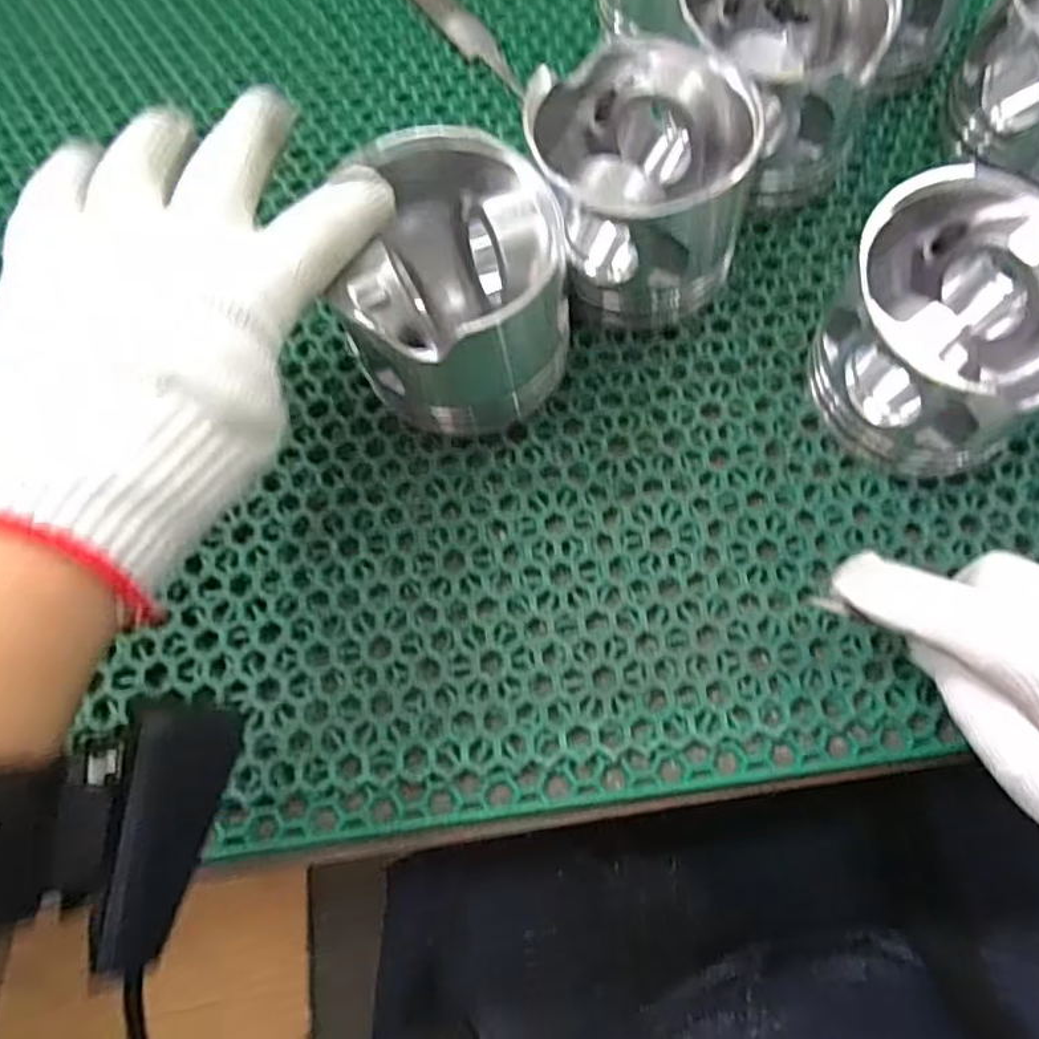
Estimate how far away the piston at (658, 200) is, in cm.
31.3
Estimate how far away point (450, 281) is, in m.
0.25
